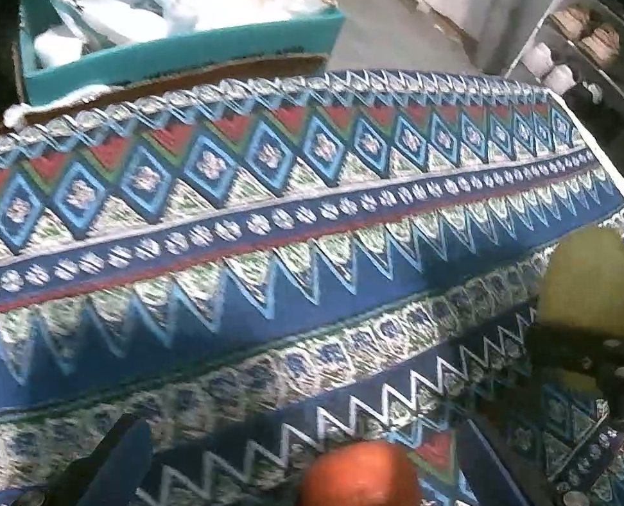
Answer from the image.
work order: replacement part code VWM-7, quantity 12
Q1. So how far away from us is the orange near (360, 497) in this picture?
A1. 11.1 centimeters.

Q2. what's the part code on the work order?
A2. the part code is VWM-7.

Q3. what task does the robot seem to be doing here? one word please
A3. grasping

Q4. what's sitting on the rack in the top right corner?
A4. it's a few pairs of shoes.

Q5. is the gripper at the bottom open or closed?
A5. it looks open

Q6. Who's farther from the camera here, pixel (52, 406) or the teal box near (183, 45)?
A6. The teal box near (183, 45).

